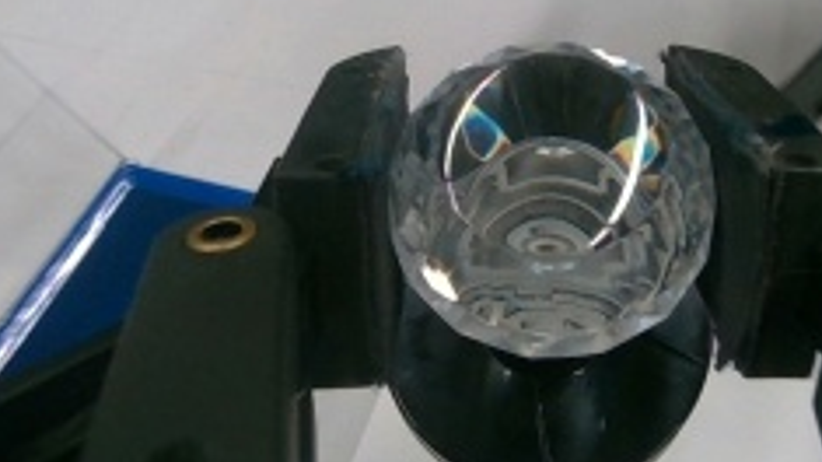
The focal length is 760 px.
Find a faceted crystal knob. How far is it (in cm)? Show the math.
Position in the image: (550, 194)
Opposite edges: (552, 47), (552, 355)
Size in pixels = 355 − 47 = 308 px
Actual size ≈ 3.8 cm
Distance = focal length × actual size / size in pixels = 760 × 3.8 / 308 = 9.4 cm
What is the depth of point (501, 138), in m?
0.10
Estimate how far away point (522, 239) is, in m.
0.09
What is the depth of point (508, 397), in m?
0.10
